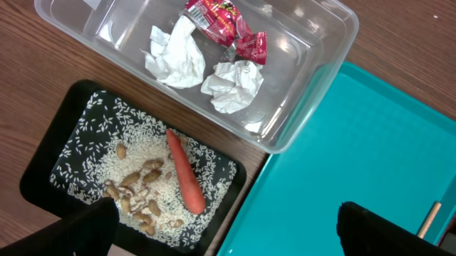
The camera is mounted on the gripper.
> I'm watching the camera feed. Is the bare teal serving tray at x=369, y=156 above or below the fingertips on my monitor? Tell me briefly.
In the photo, the bare teal serving tray at x=369, y=156 is above the fingertips.
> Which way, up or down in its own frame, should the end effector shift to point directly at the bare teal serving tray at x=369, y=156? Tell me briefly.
It's down in the gripper's frame.
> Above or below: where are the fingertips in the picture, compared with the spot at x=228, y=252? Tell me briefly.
The fingertips appear above the spot at x=228, y=252 in the picture.
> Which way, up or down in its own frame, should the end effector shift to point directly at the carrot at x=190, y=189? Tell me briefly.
Shift down.
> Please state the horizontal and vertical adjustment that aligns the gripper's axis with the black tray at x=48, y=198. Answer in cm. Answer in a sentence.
It's 27.1 cm left and 17.3 cm down in the gripper's frame.
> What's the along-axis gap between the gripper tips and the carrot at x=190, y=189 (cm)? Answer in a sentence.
To be level with the carrot at x=190, y=189, the gripper must still advance 18.6 cm.
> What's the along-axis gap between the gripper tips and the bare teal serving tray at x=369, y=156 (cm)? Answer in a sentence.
To be level with the bare teal serving tray at x=369, y=156, the gripper must still advance 24.0 cm.
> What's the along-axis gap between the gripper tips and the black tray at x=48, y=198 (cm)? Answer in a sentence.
To be level with the black tray at x=48, y=198, the gripper must still advance 19.1 cm.
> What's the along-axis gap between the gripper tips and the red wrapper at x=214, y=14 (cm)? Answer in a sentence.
To be level with the red wrapper at x=214, y=14, the gripper must still advance 28.3 cm.
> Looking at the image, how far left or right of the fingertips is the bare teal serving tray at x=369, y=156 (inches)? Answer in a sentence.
The left/right displacement of the bare teal serving tray at x=369, y=156 relative to the tool tip is 8.8 in right.
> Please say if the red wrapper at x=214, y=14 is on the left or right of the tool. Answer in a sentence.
Compared with the jaws, the red wrapper at x=214, y=14 is off to the left.
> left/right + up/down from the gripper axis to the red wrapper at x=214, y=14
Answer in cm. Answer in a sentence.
It's 2.0 cm left and 7.4 cm up in the gripper's frame.
